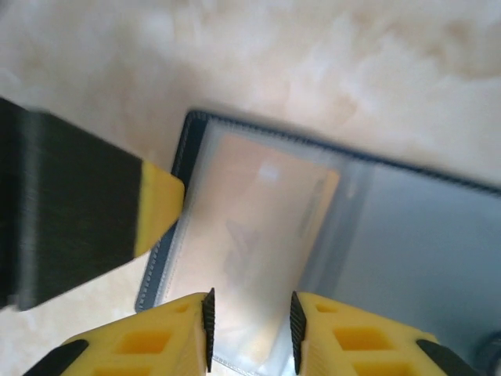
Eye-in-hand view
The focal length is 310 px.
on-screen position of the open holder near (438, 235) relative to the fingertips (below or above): Above
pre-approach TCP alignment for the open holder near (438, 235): Right 7.0 cm, up 0.8 cm
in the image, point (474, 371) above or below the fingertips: Below
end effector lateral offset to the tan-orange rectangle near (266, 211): Right 0.7 cm
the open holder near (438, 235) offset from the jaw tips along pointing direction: 2.7 cm
